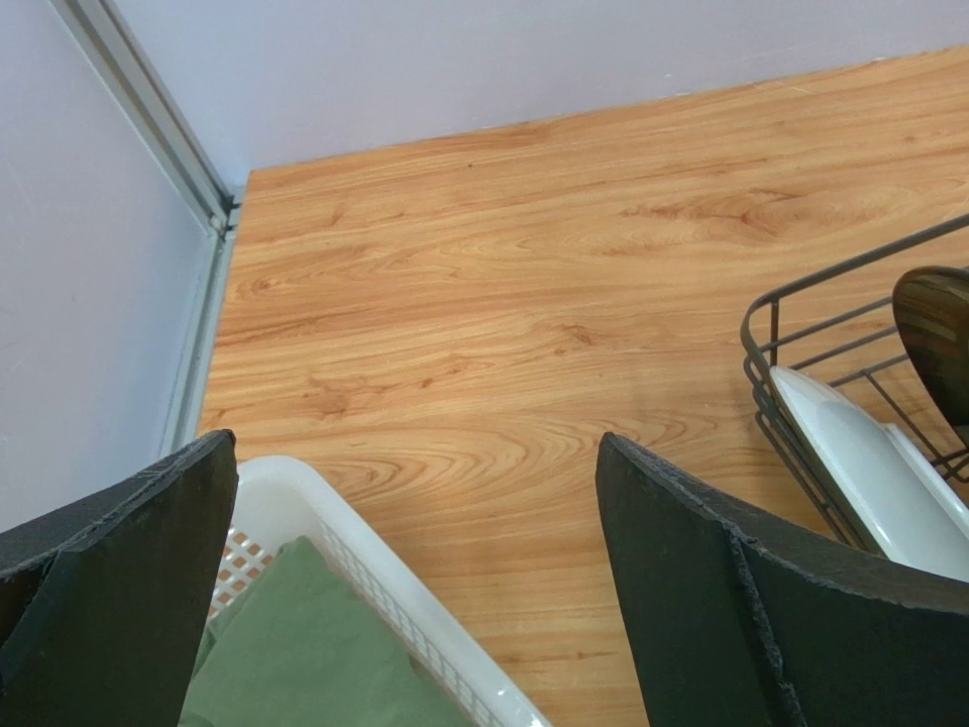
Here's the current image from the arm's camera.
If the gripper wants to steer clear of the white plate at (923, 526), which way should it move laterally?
left
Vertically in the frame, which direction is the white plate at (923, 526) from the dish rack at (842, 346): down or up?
down
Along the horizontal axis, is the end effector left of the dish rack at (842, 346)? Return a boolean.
true
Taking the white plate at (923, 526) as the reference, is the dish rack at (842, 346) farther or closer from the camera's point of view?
farther
